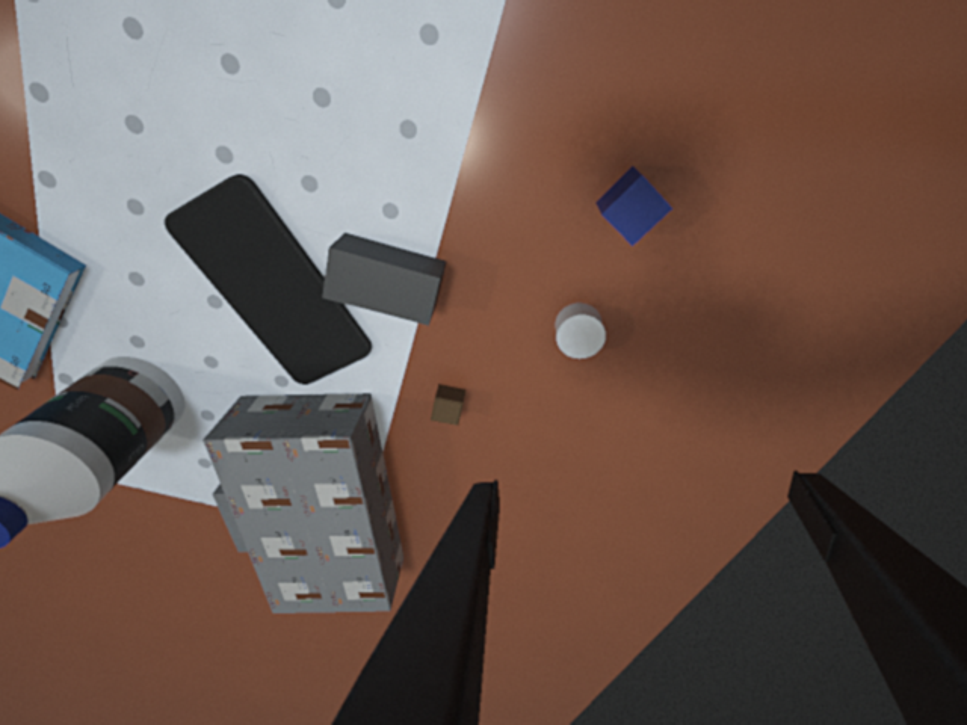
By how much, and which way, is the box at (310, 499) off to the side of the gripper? Left: 20.0 cm.
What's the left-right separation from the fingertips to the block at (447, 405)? Left: 9.7 cm.
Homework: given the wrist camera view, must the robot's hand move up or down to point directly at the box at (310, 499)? Down.
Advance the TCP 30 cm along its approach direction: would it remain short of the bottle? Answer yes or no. No.
